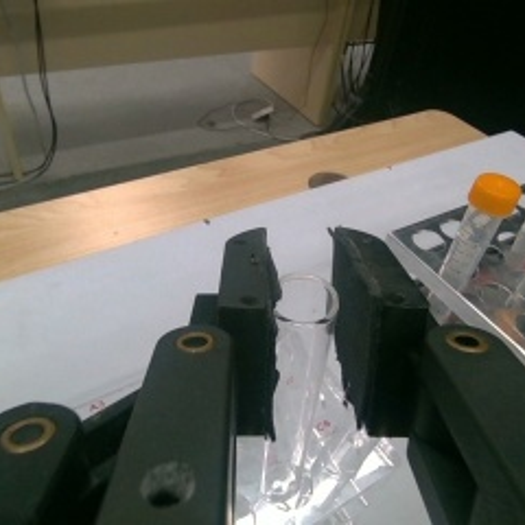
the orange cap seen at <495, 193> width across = 2 centimeters
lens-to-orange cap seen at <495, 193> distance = 21 centimeters
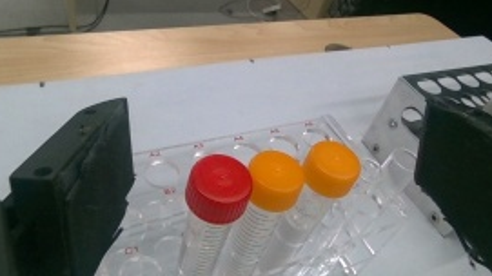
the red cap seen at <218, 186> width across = 2 centimeters
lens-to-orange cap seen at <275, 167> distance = 14 centimeters
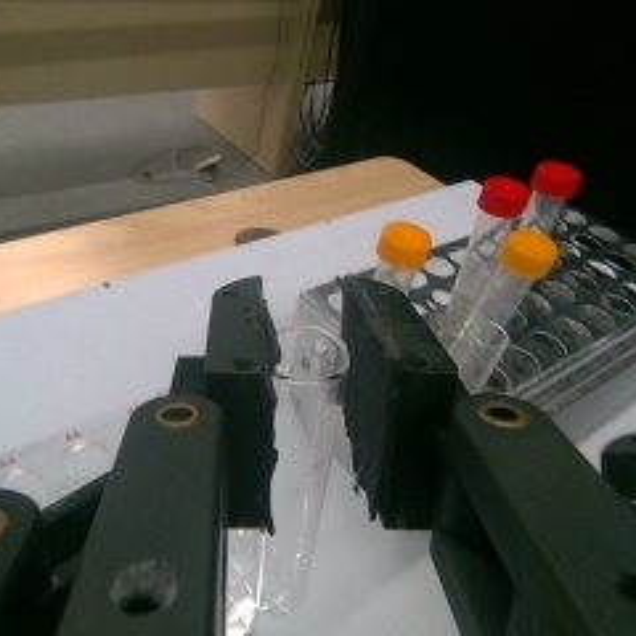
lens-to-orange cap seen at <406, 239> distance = 23 centimeters
